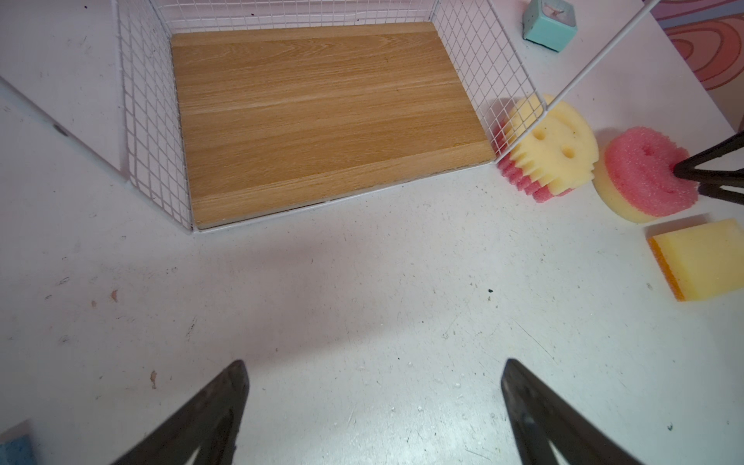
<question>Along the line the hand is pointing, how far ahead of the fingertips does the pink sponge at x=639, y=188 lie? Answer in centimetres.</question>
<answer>20.8 centimetres</answer>
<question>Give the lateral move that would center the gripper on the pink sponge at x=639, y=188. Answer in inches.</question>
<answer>Right: 11.6 inches</answer>
